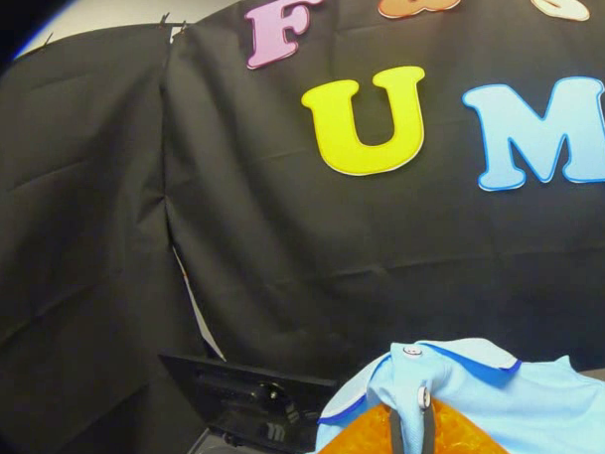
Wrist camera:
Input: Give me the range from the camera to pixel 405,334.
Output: 82.4 cm.
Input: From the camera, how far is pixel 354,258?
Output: 85.7 cm.
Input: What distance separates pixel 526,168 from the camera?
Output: 60.0 cm.
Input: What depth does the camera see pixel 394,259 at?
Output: 80.9 cm.
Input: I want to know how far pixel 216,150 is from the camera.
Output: 93.6 cm.
